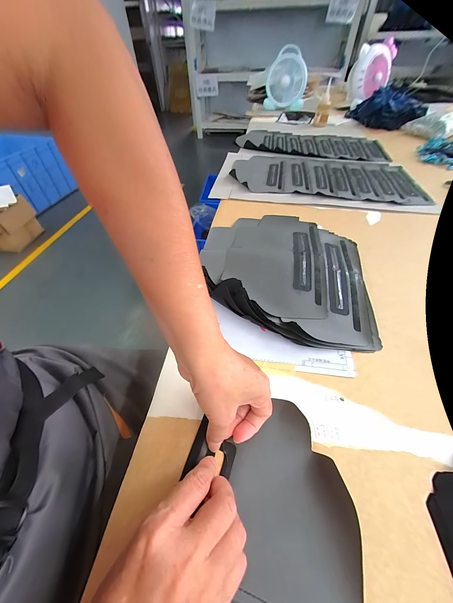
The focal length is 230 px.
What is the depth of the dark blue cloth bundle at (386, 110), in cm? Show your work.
Edge pixels: (345, 117), (427, 107)
Real span ≈ 39.3 cm
Span in the image = sqrt((427 - 345)^2 + (117 - 107)^2) = 83 px
Depth = focal length * real span / span in the image = 230 * 39.3 / 83 = 108.9 cm
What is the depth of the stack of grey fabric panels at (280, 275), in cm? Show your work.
Edge pixels: (200, 252), (378, 332)
Real span ≈ 35.4 cm
Span in the image = sqrt((378 - 200)^2 + (332 - 252)^2) = 195 px
Depth = focal length * real span / span in the image = 230 * 35.4 / 195 = 41.8 cm
